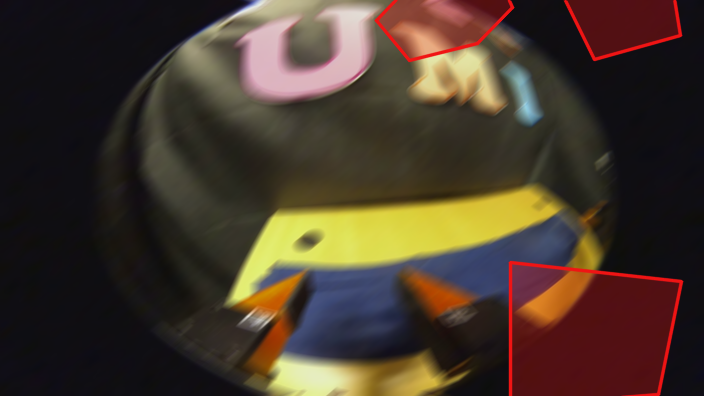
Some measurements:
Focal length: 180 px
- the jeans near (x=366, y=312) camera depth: 22 cm
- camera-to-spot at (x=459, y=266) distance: 28 cm
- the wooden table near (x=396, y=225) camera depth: 43 cm
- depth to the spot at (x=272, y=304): 8 cm
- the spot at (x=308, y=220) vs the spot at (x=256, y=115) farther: the spot at (x=308, y=220)
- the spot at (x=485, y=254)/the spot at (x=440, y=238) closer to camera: the spot at (x=485, y=254)
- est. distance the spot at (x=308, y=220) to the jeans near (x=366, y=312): 30 cm
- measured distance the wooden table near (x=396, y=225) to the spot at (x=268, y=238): 33 cm
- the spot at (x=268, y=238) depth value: 40 cm
